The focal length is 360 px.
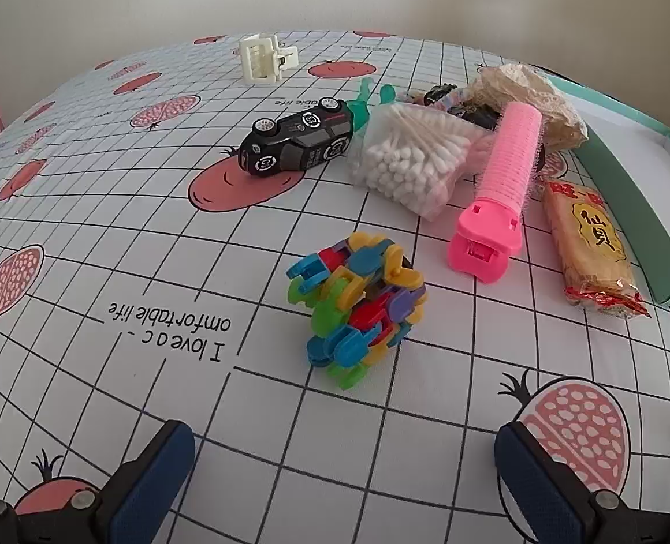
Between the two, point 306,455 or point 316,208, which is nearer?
point 306,455

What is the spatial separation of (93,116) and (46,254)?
241mm

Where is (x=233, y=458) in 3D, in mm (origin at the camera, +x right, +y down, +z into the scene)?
(-29, 52, 87)

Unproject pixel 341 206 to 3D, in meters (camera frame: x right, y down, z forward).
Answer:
(0.003, -0.029, 0.154)

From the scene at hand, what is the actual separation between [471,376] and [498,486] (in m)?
0.036

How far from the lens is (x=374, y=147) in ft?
0.524

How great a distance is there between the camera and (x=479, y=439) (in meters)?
0.089

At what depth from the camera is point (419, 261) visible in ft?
0.440

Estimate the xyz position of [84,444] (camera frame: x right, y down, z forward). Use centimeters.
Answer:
(-8.7, 5.5, 8.8)

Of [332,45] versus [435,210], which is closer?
[435,210]

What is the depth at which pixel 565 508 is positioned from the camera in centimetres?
5.2

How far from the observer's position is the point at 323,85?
24.9cm

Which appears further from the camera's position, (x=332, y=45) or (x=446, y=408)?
(x=332, y=45)

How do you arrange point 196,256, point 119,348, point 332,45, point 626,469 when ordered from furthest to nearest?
point 332,45
point 196,256
point 119,348
point 626,469

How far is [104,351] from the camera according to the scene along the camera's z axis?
0.111m

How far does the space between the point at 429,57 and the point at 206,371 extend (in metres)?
0.365

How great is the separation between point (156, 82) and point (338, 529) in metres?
0.438

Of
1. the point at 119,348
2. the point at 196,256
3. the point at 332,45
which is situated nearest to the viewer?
the point at 119,348

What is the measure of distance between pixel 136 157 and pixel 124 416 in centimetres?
17.5

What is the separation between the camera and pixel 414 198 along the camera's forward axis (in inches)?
5.86

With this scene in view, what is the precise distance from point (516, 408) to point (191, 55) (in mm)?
519

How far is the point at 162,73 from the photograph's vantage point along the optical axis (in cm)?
35.4

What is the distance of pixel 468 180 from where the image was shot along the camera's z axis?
16.7 centimetres
